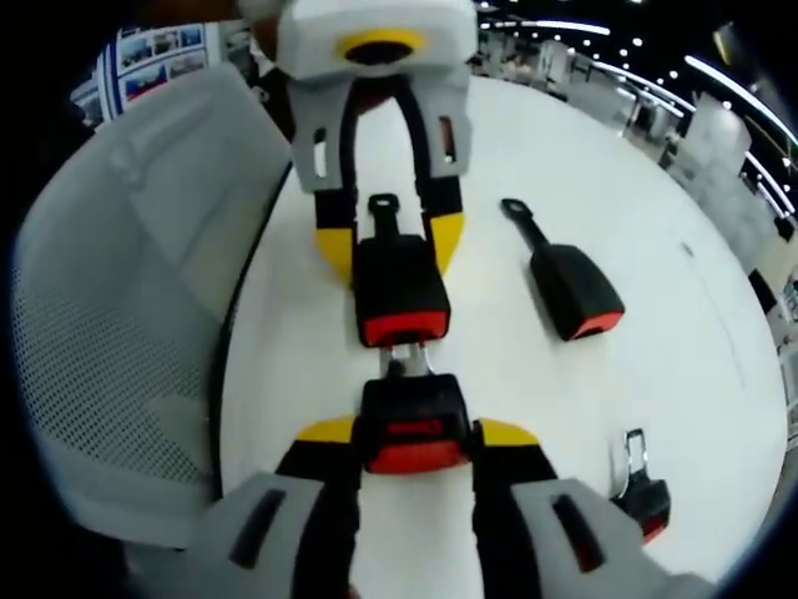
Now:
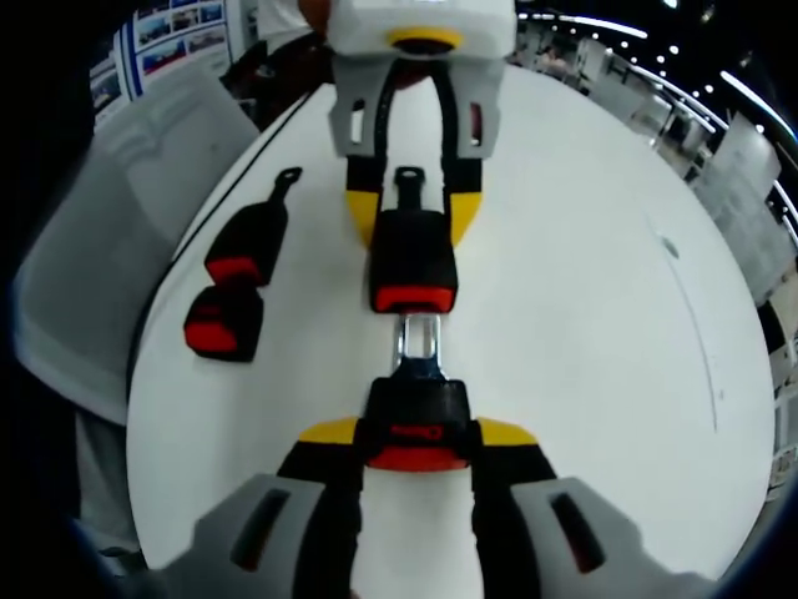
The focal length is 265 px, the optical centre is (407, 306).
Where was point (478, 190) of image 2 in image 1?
moved
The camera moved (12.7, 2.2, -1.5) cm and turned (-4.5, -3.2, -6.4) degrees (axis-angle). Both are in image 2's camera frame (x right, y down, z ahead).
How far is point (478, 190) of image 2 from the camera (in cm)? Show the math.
In image 1: it moved, so can't triangulate
Estimated depth ≈ 14.7 cm
